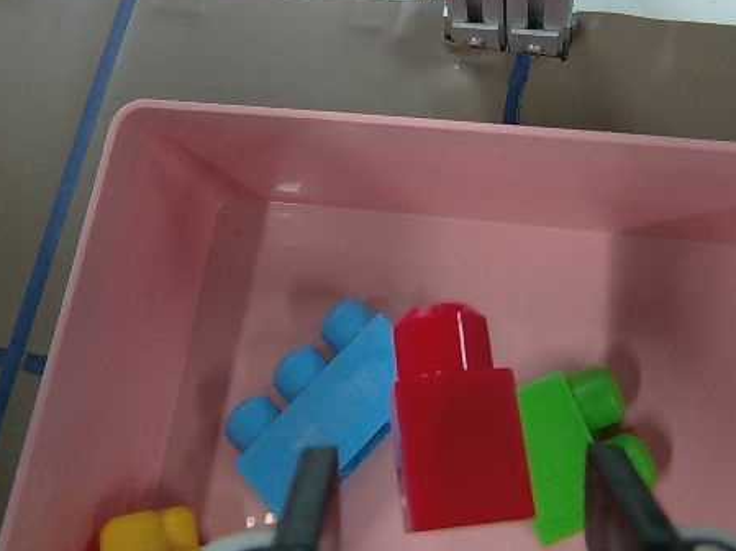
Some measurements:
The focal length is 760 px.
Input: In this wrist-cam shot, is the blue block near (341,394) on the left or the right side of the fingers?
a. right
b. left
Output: b.
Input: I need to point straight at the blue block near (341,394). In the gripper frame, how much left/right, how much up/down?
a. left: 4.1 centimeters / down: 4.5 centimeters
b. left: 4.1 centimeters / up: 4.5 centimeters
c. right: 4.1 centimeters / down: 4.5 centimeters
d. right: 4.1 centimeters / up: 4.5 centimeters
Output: a.
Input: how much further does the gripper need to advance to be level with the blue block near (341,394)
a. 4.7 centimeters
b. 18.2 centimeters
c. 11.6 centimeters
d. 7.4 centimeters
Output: b.
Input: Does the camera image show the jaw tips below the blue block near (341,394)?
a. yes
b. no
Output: a.
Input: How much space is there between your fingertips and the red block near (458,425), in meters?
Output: 0.024 meters
